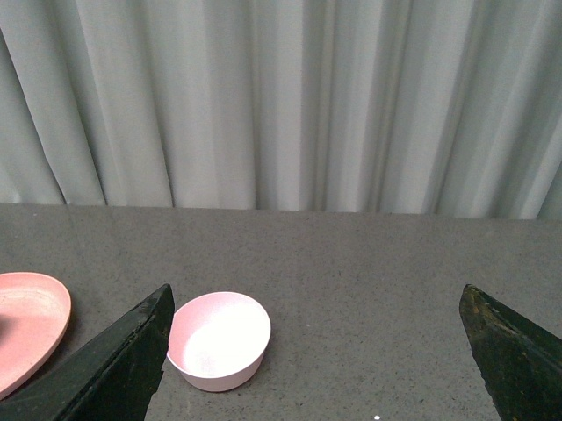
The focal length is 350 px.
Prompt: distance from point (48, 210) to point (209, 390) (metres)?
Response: Approx. 0.568 m

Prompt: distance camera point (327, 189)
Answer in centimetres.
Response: Approx. 74.8 cm

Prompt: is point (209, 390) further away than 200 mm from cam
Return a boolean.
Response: True

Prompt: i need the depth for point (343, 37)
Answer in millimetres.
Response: Approx. 592 mm

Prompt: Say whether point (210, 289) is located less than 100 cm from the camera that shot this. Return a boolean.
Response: True

